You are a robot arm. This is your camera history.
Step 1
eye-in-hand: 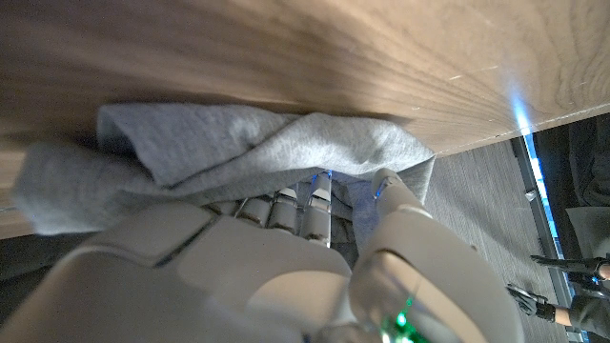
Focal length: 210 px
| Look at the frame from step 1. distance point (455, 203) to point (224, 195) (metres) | 2.05 |
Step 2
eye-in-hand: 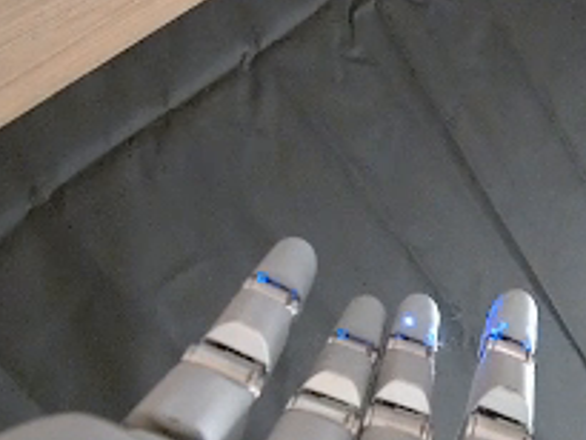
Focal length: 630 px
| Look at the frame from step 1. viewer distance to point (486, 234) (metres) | 1.56 |
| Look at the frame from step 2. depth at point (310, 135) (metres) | 0.57 |
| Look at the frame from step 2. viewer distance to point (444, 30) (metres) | 0.60 |
